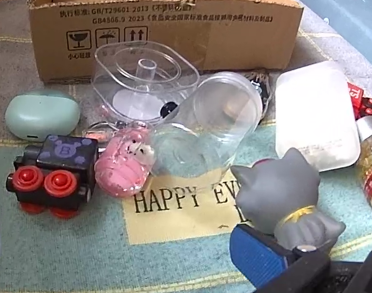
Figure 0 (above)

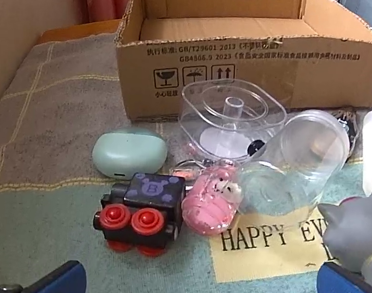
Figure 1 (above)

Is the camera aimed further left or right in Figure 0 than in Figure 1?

Right.

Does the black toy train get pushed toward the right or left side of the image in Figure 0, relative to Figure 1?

Left.

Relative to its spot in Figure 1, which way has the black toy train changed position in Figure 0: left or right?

Left.

